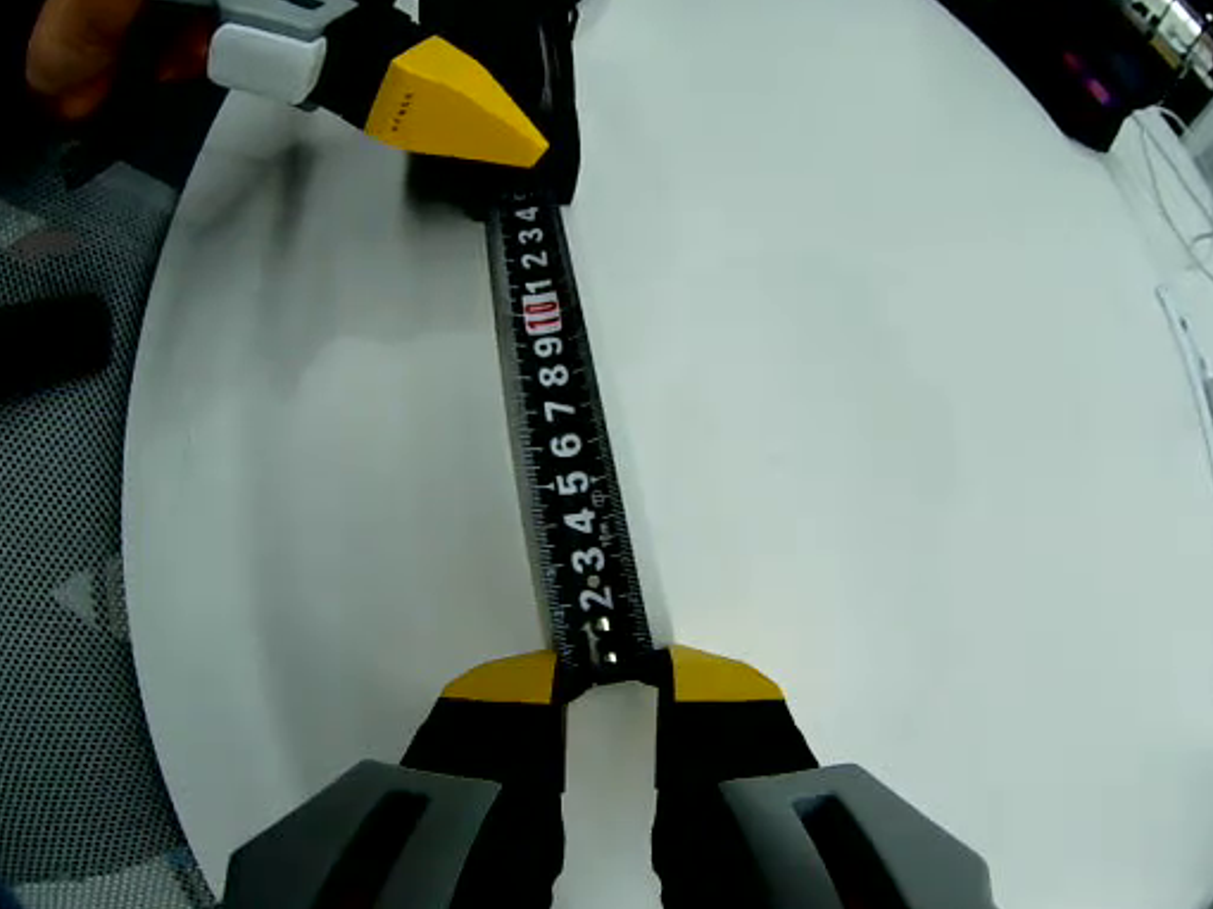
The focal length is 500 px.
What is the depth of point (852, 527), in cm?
13.5
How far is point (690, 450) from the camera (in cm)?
14.2
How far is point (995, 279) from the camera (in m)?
0.165
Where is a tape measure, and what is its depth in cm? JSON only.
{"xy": [567, 477], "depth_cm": 12.0}
